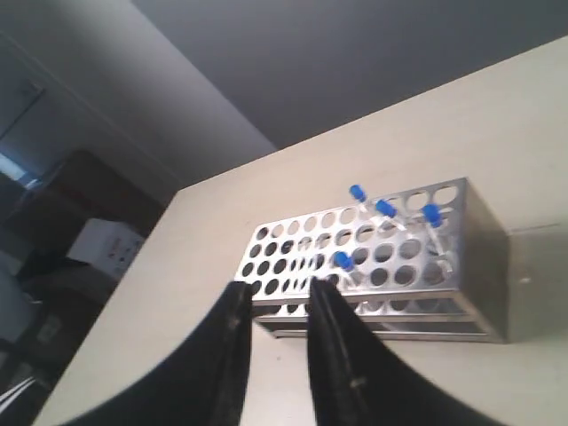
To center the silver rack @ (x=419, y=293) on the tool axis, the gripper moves 11 cm to the right and 12 cm down.
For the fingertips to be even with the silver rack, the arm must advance 18 cm.
